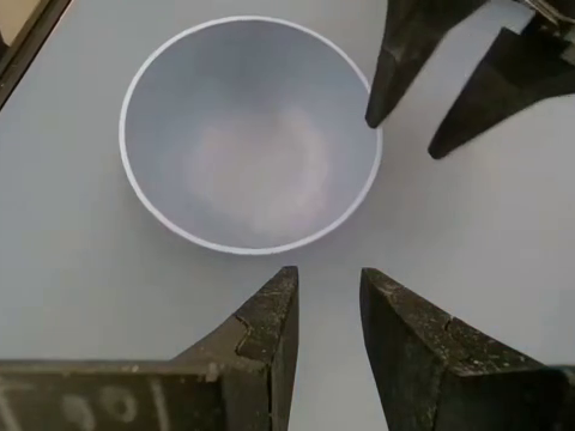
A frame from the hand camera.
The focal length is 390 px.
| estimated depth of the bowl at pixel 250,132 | 0.286 m. |
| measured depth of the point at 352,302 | 0.274 m. |
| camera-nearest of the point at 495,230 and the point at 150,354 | The point at 150,354. |
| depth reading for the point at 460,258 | 0.289 m. |
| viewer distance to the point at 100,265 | 0.270 m. |
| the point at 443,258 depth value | 0.288 m. |
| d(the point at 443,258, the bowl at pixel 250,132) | 0.171 m. |
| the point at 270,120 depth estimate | 0.286 m. |
